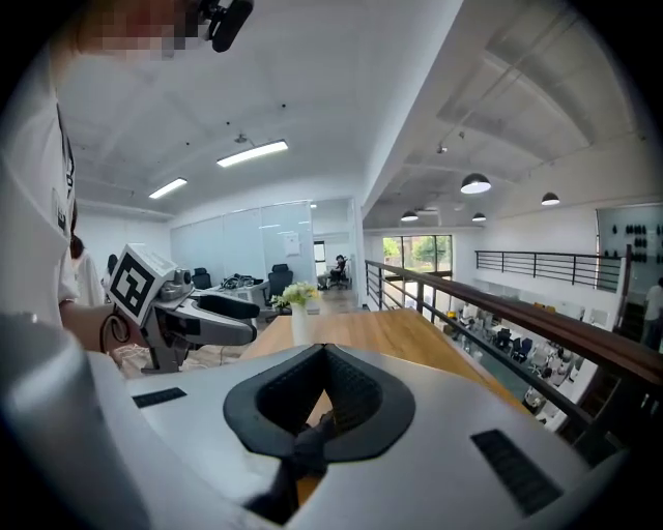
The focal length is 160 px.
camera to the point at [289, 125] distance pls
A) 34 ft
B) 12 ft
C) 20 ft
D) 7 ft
D
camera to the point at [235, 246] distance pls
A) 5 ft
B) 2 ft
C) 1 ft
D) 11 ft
D
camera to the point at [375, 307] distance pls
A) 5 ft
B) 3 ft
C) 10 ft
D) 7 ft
C
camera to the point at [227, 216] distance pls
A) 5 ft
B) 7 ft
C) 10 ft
C
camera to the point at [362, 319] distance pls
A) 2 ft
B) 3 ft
B
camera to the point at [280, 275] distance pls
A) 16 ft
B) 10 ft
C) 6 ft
B
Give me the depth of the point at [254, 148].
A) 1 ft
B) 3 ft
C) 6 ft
C
